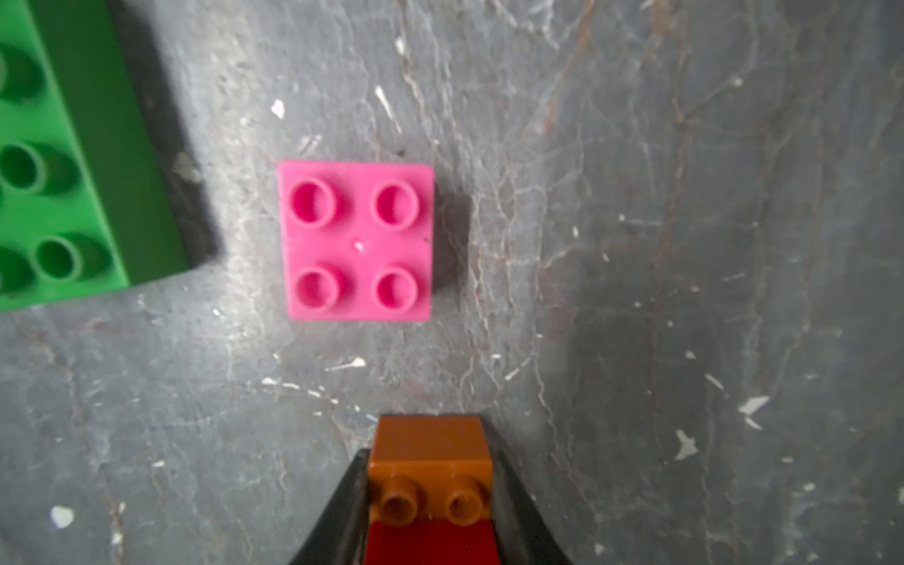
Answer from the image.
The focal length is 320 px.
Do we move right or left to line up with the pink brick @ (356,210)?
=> Left
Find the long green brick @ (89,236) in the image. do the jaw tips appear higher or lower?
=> Lower
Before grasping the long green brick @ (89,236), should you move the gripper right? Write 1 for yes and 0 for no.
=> 0
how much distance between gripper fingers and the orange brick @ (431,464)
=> 1.7 cm
